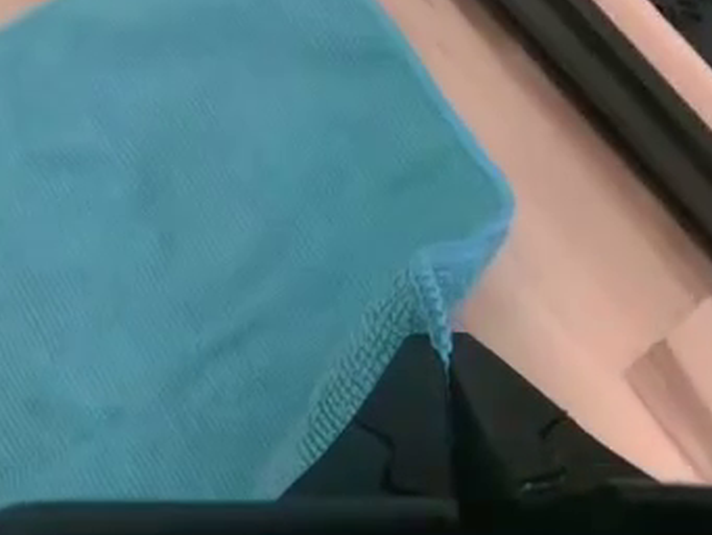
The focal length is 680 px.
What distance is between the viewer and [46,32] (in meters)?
0.23

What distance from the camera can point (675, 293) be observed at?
0.22 m

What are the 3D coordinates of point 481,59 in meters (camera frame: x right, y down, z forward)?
(0.043, -0.072, 0.232)

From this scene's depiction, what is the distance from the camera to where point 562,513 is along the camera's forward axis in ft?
0.18

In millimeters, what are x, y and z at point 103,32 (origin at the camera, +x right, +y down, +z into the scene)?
(-89, -82, 234)

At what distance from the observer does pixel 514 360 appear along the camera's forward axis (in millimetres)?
222

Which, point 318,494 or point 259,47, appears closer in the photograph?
point 318,494

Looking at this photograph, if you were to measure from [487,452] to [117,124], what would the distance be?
0.650ft

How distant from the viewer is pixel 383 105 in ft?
0.75

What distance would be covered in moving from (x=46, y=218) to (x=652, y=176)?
20.5 centimetres

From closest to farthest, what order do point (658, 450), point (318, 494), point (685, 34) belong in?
point (318, 494) < point (658, 450) < point (685, 34)

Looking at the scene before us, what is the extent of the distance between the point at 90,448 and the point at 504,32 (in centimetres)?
19.6

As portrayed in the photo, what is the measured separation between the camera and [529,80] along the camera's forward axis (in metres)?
0.23

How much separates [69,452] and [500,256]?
0.15 meters

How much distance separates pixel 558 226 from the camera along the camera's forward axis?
226mm

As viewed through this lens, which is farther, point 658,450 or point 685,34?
point 685,34

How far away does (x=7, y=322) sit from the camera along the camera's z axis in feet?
0.74

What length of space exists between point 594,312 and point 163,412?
14.4 centimetres

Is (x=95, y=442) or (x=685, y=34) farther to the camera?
(x=685, y=34)

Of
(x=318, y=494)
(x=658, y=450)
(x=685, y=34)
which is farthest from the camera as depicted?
(x=685, y=34)

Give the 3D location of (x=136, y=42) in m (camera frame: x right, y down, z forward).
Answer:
(-0.077, -0.078, 0.234)

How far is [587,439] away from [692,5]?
1.784ft

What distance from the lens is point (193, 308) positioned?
0.734 feet
